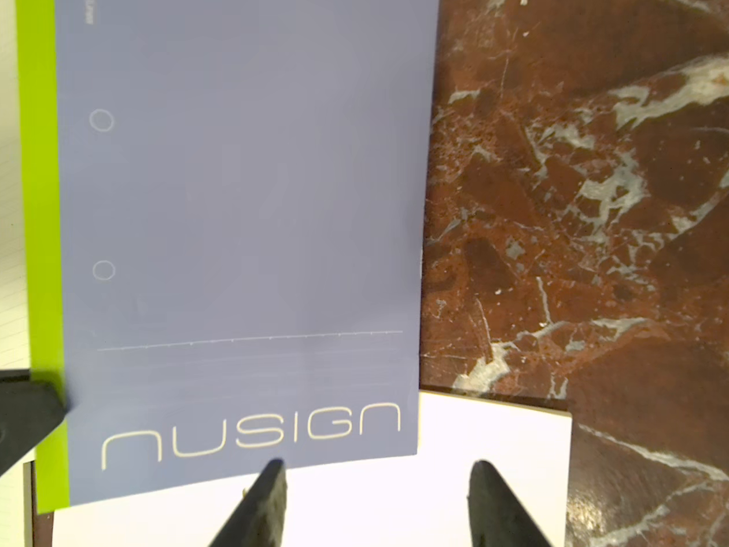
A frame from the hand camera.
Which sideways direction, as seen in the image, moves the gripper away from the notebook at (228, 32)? Right.
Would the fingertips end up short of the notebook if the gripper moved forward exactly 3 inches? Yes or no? Yes.
